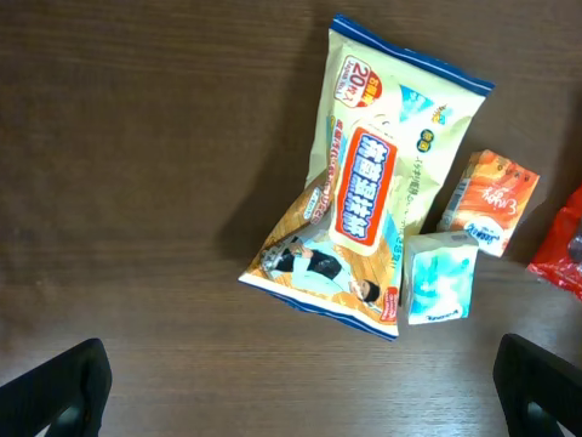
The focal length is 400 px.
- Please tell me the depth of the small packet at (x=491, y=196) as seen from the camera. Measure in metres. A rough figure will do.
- 0.32 metres
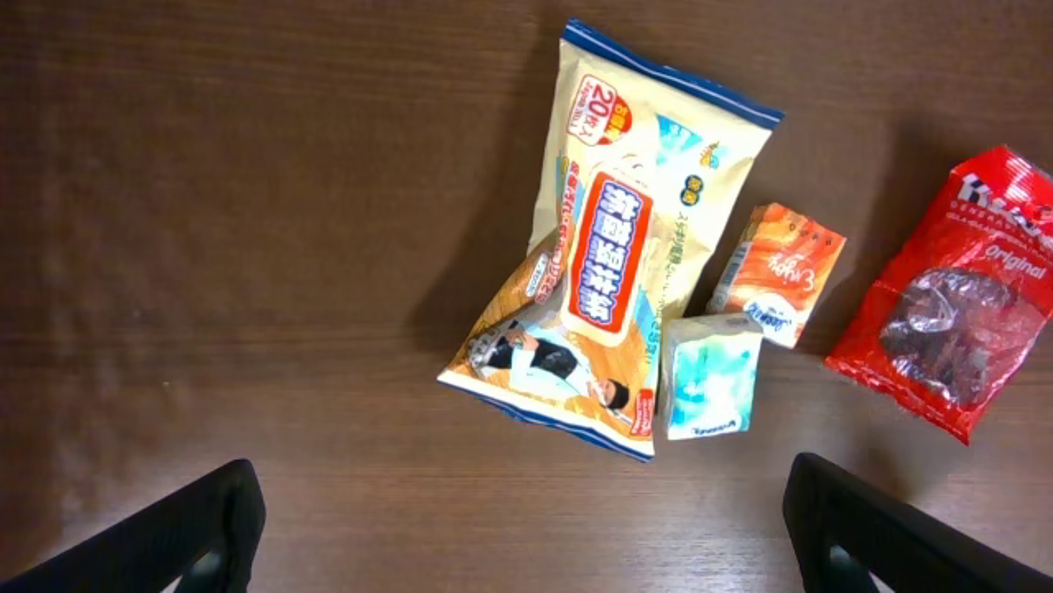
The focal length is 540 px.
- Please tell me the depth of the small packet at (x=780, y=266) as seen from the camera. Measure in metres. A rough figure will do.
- 0.32 metres
